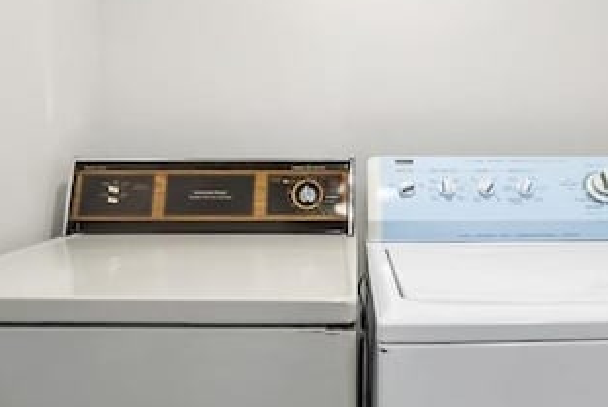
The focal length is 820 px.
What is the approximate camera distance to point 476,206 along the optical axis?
154cm

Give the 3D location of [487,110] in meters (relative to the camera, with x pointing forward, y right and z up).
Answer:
(1.89, 0.43, 0.22)

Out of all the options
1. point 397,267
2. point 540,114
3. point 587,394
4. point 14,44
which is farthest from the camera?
point 540,114

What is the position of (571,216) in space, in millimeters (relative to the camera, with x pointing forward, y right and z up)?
(1514, 508, -24)

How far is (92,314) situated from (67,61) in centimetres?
89

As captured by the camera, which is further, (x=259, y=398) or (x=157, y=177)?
(x=157, y=177)

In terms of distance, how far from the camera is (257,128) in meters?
1.90

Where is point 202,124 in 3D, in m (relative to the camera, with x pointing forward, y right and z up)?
(1.91, -0.23, 0.18)

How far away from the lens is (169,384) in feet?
3.24

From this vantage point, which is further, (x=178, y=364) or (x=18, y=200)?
(x=18, y=200)

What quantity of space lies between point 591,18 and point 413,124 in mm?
485

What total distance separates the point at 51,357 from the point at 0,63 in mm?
649

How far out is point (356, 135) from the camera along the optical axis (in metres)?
1.89

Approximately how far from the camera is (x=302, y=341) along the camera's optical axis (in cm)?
98

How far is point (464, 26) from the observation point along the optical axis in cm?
188

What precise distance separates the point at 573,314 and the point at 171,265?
2.07 feet

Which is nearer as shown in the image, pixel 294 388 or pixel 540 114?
pixel 294 388

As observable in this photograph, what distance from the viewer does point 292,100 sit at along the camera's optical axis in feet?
6.23

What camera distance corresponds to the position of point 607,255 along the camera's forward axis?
135 cm

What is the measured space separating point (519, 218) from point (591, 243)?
14cm

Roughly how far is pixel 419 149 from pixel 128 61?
27.5 inches

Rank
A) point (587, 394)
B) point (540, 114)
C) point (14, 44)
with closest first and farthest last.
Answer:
point (587, 394) → point (14, 44) → point (540, 114)

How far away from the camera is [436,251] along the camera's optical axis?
141 cm
